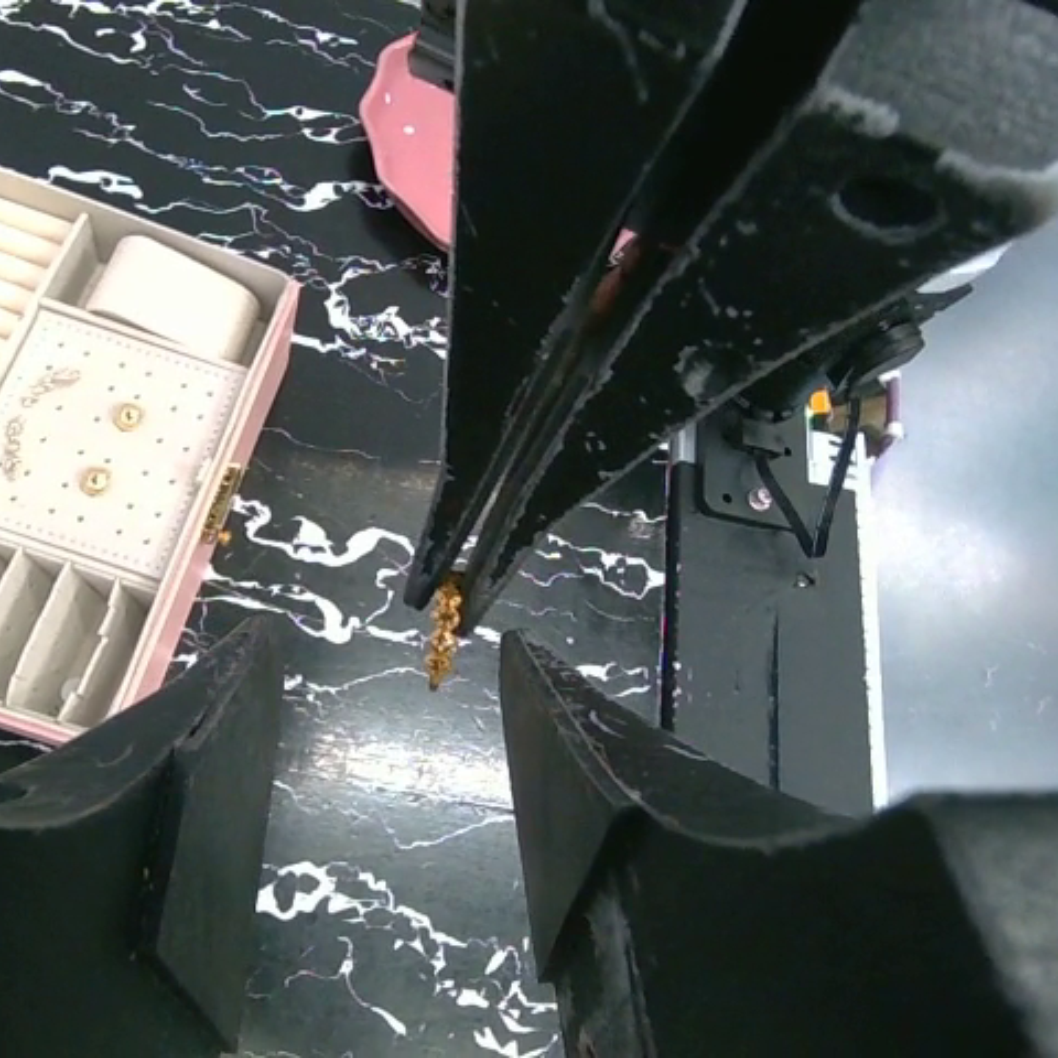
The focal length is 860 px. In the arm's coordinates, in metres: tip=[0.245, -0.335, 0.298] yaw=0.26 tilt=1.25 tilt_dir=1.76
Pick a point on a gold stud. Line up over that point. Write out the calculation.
Gold stud: at (98, 479)
Going straight down, the gripper lands at: (282, 794)
Offset right in the image ≈ -0.089 m
Offset up in the image ≈ 0.117 m
Image right, in the arm's axes = (cos(yaw), sin(yaw)) = (cos(0.26), sin(0.26)) = (0.966, 0.257)
Image up, in the arm's axes = (-sin(yaw), cos(yaw)) = (-0.257, 0.966)
Move = offset right * image right + offset up * image up = -0.089 * (0.966, 0.257) + 0.117 * (-0.257, 0.966) = (-0.116, 0.090) m
Target = tip + move = (0.245, -0.335) + (-0.116, 0.090) = (0.129, -0.245) m
Length of the move = sqrt((-0.116)^2 + 0.090^2) = 0.147 m
Lined up already (within 0.02 m)? 0.147 >= 0.02, so no
